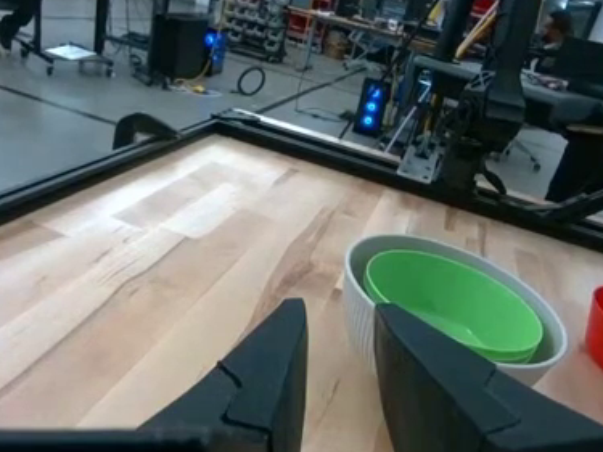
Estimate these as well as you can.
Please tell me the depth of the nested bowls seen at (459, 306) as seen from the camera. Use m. 0.412 m
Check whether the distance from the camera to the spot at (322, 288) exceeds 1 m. nope
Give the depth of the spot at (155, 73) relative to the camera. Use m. 3.956 m
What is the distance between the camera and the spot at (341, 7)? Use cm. 415.5 cm
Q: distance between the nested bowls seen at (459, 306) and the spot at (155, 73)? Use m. 3.950 m
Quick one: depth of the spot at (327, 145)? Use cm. 85.6 cm
